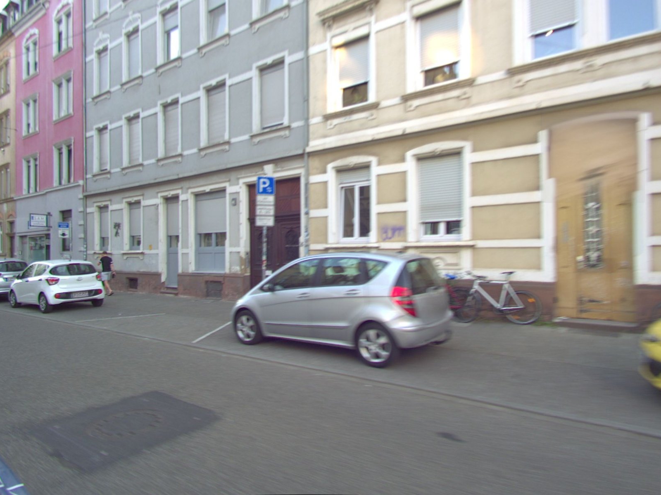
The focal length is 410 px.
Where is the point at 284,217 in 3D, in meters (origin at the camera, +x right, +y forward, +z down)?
(-1.40, 12.48, -0.89)

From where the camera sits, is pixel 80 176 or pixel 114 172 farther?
pixel 80 176

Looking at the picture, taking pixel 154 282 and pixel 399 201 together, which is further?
pixel 154 282

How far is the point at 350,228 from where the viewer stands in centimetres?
1308

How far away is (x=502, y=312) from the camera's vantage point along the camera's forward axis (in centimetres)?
877

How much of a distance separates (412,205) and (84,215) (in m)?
16.7

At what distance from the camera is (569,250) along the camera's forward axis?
28.3 ft

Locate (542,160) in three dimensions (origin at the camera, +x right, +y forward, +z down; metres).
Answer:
(4.30, 8.63, -1.72)

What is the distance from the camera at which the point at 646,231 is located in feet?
25.3

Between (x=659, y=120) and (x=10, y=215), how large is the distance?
31108 millimetres

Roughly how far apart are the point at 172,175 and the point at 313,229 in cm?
673

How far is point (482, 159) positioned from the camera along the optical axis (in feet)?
30.4

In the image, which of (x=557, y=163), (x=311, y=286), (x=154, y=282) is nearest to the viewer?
(x=311, y=286)

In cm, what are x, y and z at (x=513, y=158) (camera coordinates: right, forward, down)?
(385, 893, -183)

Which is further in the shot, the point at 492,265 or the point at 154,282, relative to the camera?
the point at 154,282

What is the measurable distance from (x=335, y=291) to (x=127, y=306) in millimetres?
9638

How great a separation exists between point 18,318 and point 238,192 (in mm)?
7095

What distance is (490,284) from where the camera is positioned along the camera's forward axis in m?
9.00

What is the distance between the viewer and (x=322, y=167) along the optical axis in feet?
38.0

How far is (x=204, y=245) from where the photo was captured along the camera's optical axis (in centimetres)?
1523

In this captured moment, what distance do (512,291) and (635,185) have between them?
9.50 feet

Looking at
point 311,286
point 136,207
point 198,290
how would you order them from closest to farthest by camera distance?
point 311,286, point 198,290, point 136,207

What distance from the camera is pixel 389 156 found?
10532 millimetres
